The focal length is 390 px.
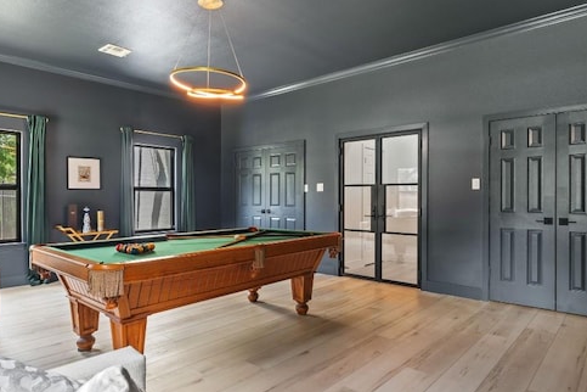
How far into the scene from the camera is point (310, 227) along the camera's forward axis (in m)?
6.08

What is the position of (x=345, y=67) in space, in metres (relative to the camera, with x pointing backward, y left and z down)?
(-5.42, -0.71, -1.77)

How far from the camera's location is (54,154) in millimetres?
5200

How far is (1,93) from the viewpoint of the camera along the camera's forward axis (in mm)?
4763

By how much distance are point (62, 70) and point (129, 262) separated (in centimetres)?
426

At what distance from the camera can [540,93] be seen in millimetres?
4123

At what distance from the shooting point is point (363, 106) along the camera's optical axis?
5.48 metres

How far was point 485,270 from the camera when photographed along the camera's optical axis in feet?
14.6

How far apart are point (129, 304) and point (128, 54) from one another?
3.57m

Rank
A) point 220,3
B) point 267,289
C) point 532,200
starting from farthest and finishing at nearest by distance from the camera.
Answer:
point 267,289 → point 532,200 → point 220,3

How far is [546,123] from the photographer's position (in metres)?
4.08

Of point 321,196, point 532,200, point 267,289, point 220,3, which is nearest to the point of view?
point 220,3

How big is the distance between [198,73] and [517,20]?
12.9 feet

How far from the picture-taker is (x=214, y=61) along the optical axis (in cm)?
505

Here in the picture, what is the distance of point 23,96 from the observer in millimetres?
4947

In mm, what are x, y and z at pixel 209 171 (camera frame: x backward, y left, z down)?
(-7156, 1575, -464)

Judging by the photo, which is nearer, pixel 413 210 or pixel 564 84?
pixel 564 84

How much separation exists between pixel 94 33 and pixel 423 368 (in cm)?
448

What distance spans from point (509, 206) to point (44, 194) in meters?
5.74

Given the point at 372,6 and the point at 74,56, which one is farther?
the point at 74,56

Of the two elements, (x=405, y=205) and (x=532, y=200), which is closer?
(x=532, y=200)

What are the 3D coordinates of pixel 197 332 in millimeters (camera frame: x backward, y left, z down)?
(-3314, 838, 1188)

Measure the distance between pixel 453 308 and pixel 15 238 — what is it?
544cm
